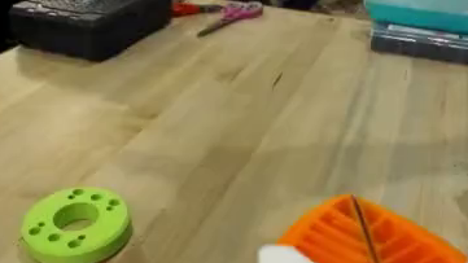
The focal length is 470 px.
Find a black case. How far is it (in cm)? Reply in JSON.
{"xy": [83, 25], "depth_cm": 68.7}
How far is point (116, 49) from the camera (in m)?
0.739
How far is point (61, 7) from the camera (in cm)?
73.6
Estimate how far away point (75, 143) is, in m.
0.534
